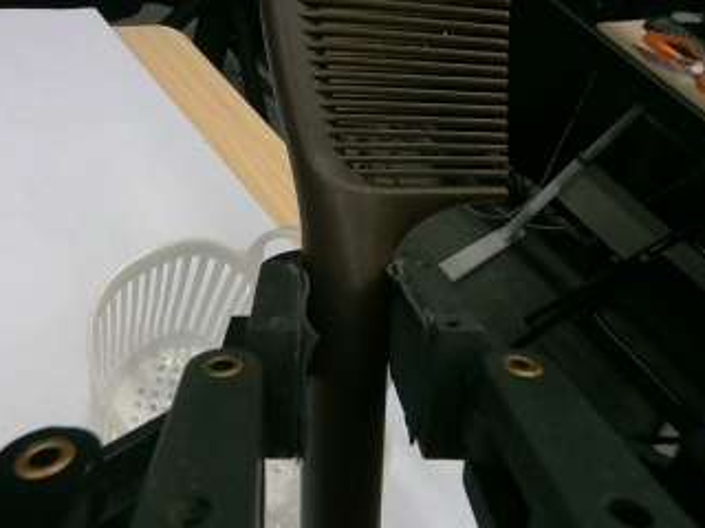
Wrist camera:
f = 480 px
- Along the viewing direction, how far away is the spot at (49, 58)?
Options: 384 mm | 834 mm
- 384 mm
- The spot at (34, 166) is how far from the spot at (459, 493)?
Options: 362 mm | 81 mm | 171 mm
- 362 mm
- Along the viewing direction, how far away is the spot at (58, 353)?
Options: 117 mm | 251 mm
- 251 mm
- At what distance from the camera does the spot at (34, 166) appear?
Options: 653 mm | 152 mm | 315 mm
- 315 mm
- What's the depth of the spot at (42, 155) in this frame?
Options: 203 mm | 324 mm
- 324 mm
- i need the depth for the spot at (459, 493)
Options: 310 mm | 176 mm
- 310 mm
